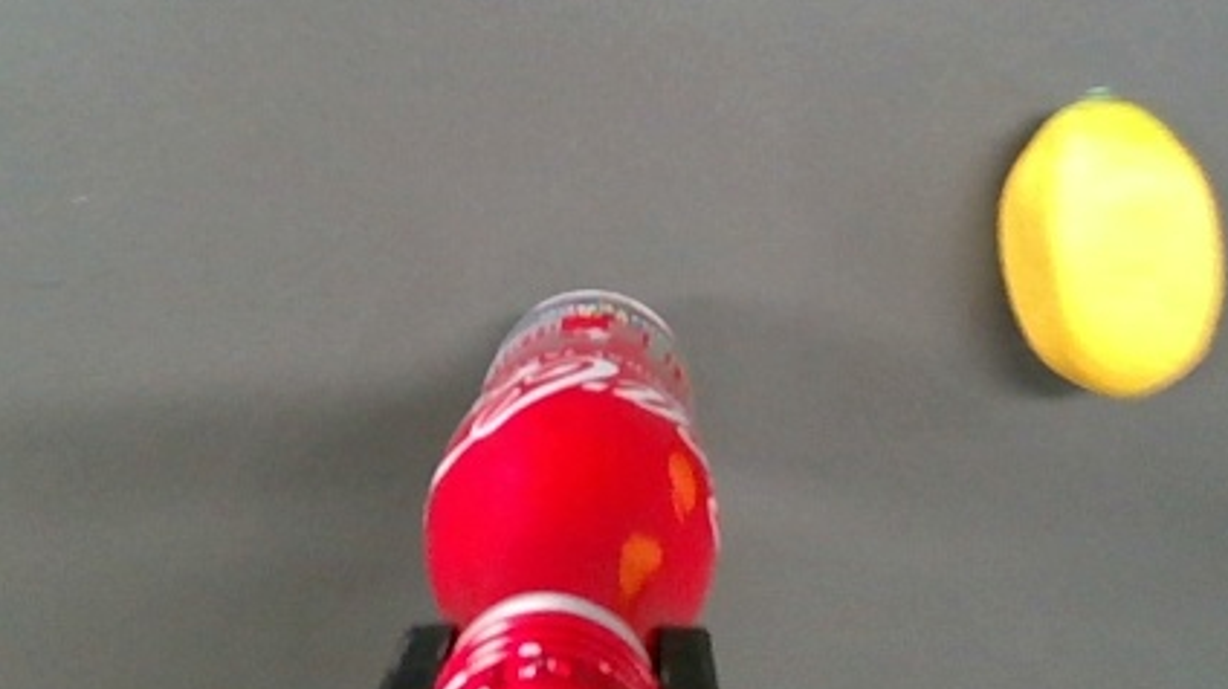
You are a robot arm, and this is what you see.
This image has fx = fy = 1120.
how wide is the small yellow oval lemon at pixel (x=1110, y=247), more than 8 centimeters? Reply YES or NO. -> NO.
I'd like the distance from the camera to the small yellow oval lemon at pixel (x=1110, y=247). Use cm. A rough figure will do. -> The depth is 31 centimeters.
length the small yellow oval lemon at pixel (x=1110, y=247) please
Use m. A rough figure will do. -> Estimated 0.09 meters.
